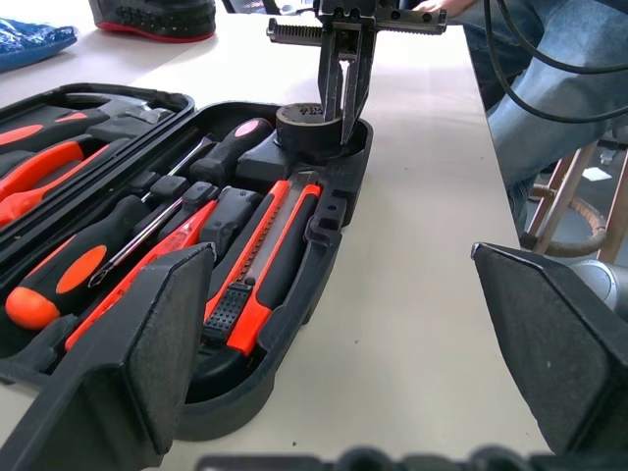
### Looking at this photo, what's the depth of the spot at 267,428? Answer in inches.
5.7 inches

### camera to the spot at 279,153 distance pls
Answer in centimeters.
25.6 centimeters

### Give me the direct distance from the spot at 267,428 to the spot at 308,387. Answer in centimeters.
2.3 centimeters

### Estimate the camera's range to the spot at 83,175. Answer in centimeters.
22.4 centimeters

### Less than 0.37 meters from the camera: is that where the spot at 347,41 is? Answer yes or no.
yes

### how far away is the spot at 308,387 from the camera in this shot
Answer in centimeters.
15.7 centimeters

